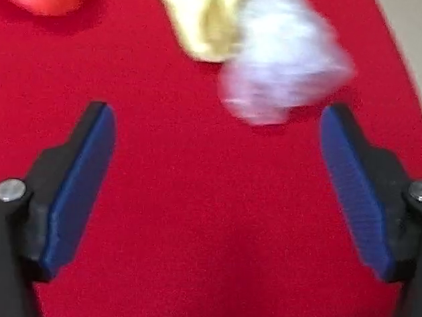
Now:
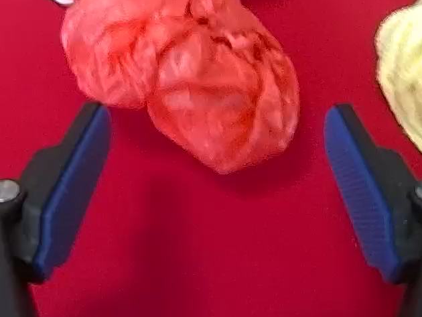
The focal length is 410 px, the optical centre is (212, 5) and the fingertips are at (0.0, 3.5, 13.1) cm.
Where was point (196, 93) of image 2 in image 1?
out of view
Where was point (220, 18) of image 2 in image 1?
out of view
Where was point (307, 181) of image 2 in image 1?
[98, 28]
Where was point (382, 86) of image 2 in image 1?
out of view
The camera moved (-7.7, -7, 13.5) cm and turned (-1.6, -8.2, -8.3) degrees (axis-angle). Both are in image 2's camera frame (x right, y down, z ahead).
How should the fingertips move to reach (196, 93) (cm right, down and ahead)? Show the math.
Same point in image 1: out of view, so can't triangulate
Depth ≈ 12.5 cm
Right of the camera = (x - centre x) · depth / focal length = (196 - 212) · 12.5 / 410 = -0.5 cm
Down from the camera = (y - centre y) · depth / focal length = (93 - 5) · 12.5 / 410 = 2.7 cm
Offset = (right, down, depth) - fingertips = (-0.5, 2.7, 12.5) - (0.0, 3.5, 13.1) = (-0.5, -0.8, -0.6) cm
Would the fingertips close on that exact spot? yes
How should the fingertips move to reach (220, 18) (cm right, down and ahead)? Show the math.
Same point in image 1: out of view, so can't triangulate
Depth ≈ 14.2 cm
Right of the camera = (x - centre x) · depth / focal length = (220 - 212) · 14.2 / 410 = 0.3 cm
Down from the camera = (y - centre y) · depth / focal length = (18 - 5) · 14.2 / 410 = 0.5 cm
Offset = (right, down, depth) - fingertips = (0.3, 0.5, 14.2) - (0.0, 3.5, 13.1) = (0.3, -3.0, 1.1) cm
Would the fingertips close on that exact spot? no
